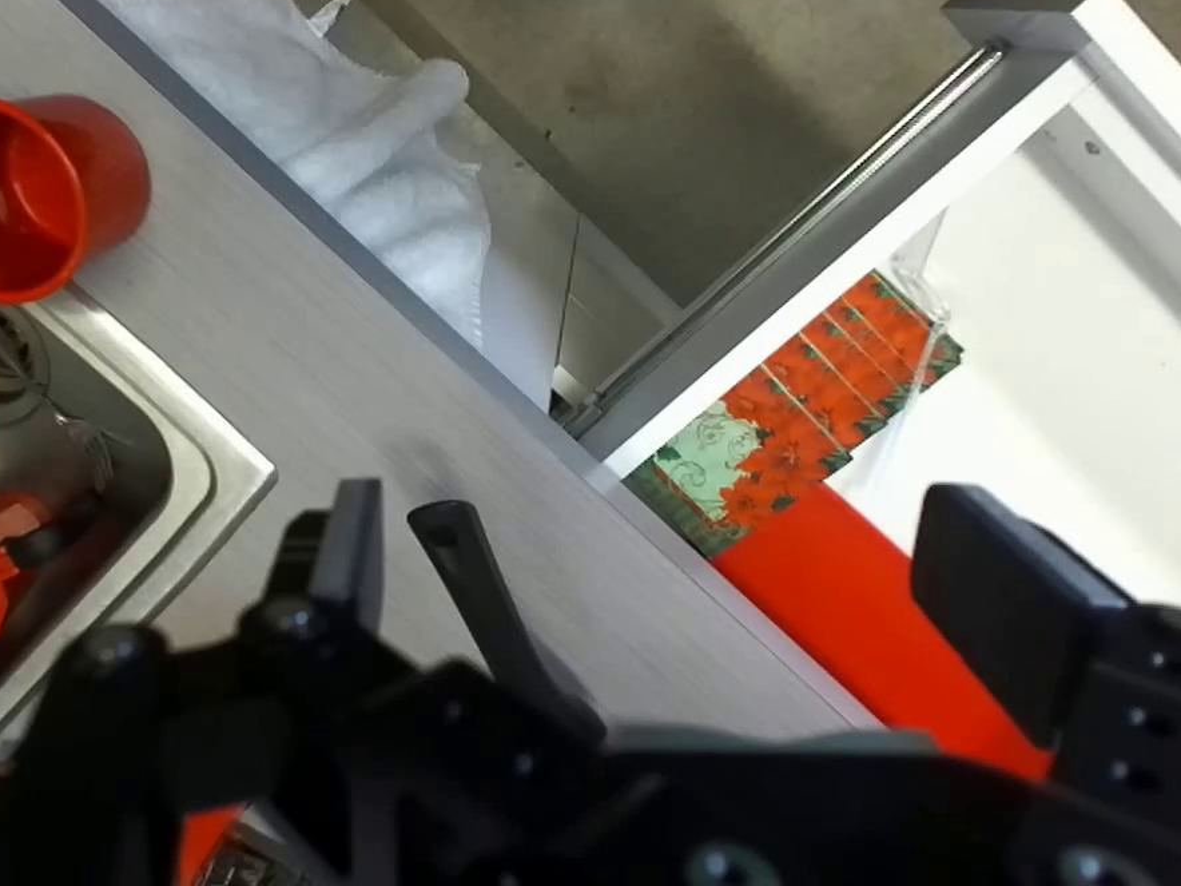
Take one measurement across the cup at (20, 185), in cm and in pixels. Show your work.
Actual size ≈ 8.7 cm
Edges: (20, 100), (20, 301)
Size in the image = 301 − 100 = 201 px
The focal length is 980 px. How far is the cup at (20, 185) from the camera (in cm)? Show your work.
Distance from the camera = focal length × actual size / size in the image = 980 × 8.7 / 201 = 42.4 cm
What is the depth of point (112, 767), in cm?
9.0
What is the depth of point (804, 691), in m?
0.56
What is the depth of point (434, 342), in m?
0.50
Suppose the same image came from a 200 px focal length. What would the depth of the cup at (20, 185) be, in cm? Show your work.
Distance from the camera = focal length × actual size / size in the image = 200 × 8.7 / 201 = 8.7 cm
